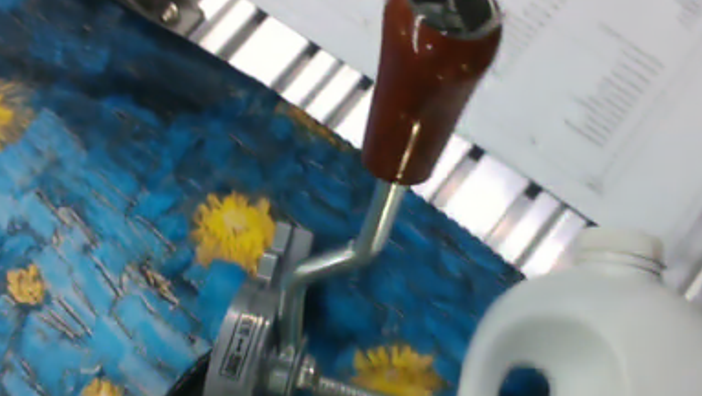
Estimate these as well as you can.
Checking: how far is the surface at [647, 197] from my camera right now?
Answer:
18.6 in
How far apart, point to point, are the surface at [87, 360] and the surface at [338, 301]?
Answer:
5.5 in
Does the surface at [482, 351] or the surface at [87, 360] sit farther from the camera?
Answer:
the surface at [87, 360]
